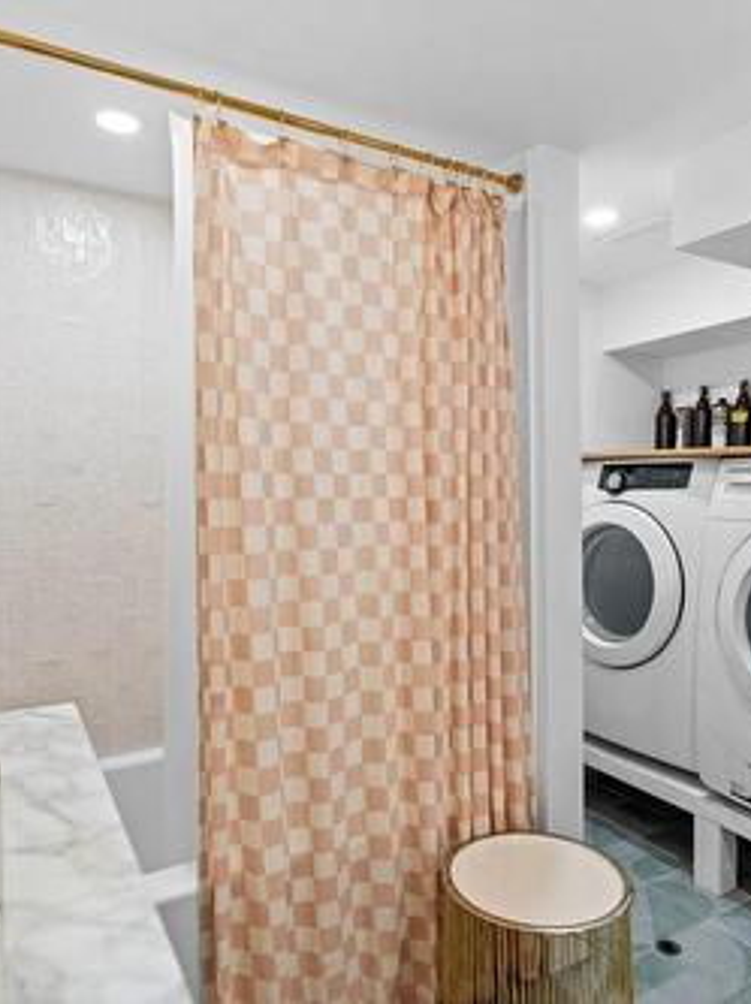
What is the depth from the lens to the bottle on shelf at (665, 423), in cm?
301.4
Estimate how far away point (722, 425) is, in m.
2.768
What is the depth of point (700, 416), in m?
2.857
